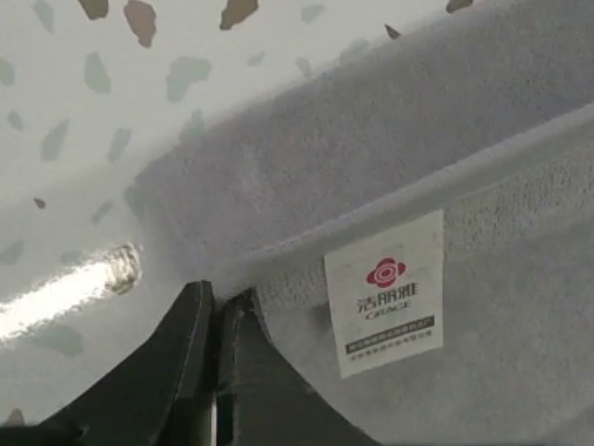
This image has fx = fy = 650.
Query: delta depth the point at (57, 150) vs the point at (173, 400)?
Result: About 17.1 cm.
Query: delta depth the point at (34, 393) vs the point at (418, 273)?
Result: About 8.1 cm.
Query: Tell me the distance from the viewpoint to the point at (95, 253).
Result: About 25.5 cm.
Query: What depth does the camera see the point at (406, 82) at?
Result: About 26.6 cm.
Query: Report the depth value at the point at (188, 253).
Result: About 25.9 cm.
